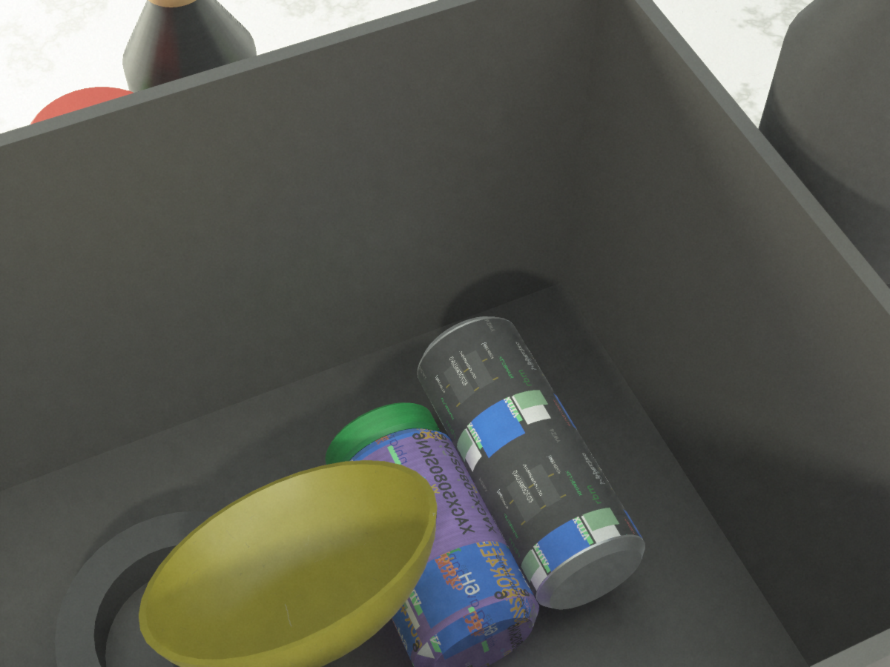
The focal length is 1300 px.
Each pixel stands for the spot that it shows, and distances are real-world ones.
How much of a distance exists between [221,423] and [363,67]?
0.22 m

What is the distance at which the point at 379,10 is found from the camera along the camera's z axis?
0.84 metres

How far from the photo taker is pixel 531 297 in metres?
0.70

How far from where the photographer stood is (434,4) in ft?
1.69

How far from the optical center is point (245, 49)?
2.044 feet

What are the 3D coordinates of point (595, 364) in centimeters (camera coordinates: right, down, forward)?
(7.9, 1.6, 67.8)

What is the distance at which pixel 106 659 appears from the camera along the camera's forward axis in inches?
23.03

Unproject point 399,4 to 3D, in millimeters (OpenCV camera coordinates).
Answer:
(-30, -214, 843)

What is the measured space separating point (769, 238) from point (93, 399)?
32.0 centimetres

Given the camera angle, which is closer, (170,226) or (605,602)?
(170,226)

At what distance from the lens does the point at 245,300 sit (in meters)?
0.60

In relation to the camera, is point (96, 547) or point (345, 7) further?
point (345, 7)

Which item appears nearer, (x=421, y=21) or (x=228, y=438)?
(x=421, y=21)

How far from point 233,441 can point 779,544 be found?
26.8 cm

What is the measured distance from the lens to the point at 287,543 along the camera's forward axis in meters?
0.56

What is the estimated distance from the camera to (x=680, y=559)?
2.016 ft

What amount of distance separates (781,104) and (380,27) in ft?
0.51
